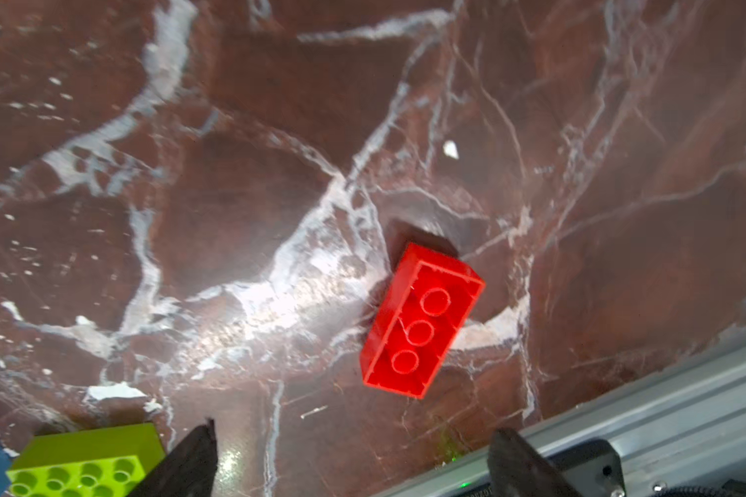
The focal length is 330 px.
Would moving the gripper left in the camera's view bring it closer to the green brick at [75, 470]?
Yes
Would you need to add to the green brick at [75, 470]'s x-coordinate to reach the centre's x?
Yes
